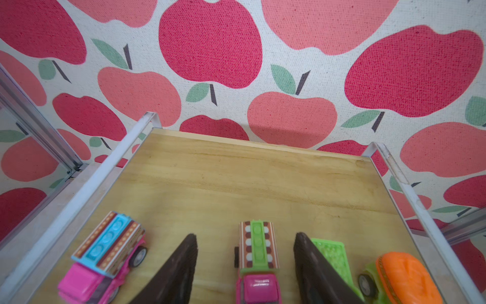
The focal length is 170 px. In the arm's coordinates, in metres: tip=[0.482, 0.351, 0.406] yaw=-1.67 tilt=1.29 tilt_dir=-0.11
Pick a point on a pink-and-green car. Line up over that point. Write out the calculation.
Pink-and-green car: pixel (257, 262)
Going straight down, the gripper lands at: (241, 254)
Gap right in the image: about 0.010 m
Gap up in the image: about -0.004 m
Image right, in the arm's axes = (cos(yaw), sin(yaw)) = (cos(-1.67), sin(-1.67)) = (-0.099, -0.995)
Image up, in the arm's axes = (-sin(yaw), cos(yaw)) = (0.995, -0.099)
Move = gap right * image right + gap up * image up = 0.010 * (-0.099, -0.995) + (-0.004) * (0.995, -0.099) = (-0.005, -0.010) m
New position = tip + move = (0.482, 0.351) + (-0.005, -0.010) = (0.477, 0.341) m
Distance to move = sqrt((-0.005)^2 + (-0.010)^2) = 0.011 m
Lined up to begin with (within 0.02 m)? 0.011 < 0.02, so yes
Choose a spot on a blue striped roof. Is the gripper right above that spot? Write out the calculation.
Blue striped roof: pixel (108, 252)
Going straight down, the gripper lands at: (241, 254)
Gap right in the image: about -0.081 m
Gap up in the image: about 0.000 m
Image right, in the arm's axes = (cos(yaw), sin(yaw)) = (cos(-1.67), sin(-1.67)) = (-0.099, -0.995)
Image up, in the arm's axes = (-sin(yaw), cos(yaw)) = (0.995, -0.099)
Move = gap right * image right + gap up * image up = -0.081 * (-0.099, -0.995) + 0.000 * (0.995, -0.099) = (0.008, 0.081) m
New position = tip + move = (0.482, 0.351) + (0.008, 0.081) = (0.490, 0.432) m
Distance to move = sqrt(0.008^2 + 0.081^2) = 0.081 m
Lined up (within 0.02 m)? 0.081 >= 0.02, so no
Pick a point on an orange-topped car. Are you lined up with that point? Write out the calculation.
Orange-topped car: pixel (405, 279)
Going straight down, the gripper lands at: (241, 254)
Gap right in the image: about 0.100 m
Gap up in the image: about -0.012 m
Image right, in the arm's axes = (cos(yaw), sin(yaw)) = (cos(-1.67), sin(-1.67)) = (-0.099, -0.995)
Image up, in the arm's axes = (-sin(yaw), cos(yaw)) = (0.995, -0.099)
Move = gap right * image right + gap up * image up = 0.100 * (-0.099, -0.995) + (-0.012) * (0.995, -0.099) = (-0.022, -0.098) m
New position = tip + move = (0.482, 0.351) + (-0.022, -0.098) = (0.460, 0.253) m
Distance to move = sqrt((-0.022)^2 + (-0.098)^2) = 0.100 m
Lined up (within 0.02 m)? 0.100 >= 0.02, so no
